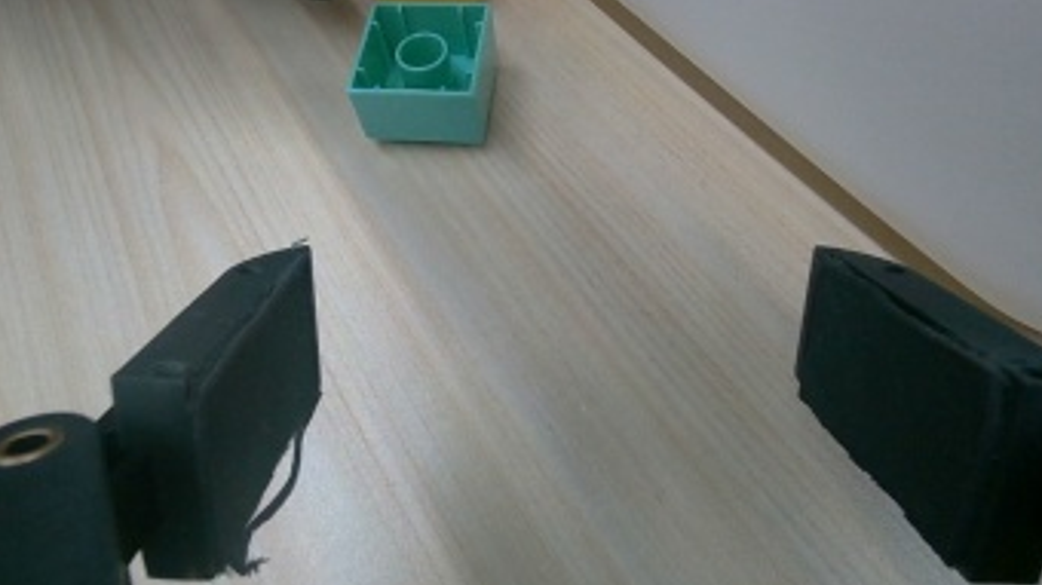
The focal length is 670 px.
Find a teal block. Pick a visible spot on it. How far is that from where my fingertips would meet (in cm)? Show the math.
Where the fingertips would meet: pixel (551, 277), depth ≈ 11.2 cm
Teal block: pixel (421, 90), depth ≈ 15.8 cm
Ahead = object depth − fingertip depth = 15.8 − 11.2 = 4.6 cm
Right of the fingertips ≈ -2.7 cm
Down from the fingertips ≈ -4.2 cm
Straight-line distance = √(ahead² + right² + down²) = √(4.6² + (-2.7)² + (-4.2)²) = 6.8 cm
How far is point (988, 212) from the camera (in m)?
0.12
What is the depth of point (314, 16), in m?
0.21
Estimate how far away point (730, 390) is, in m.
0.14
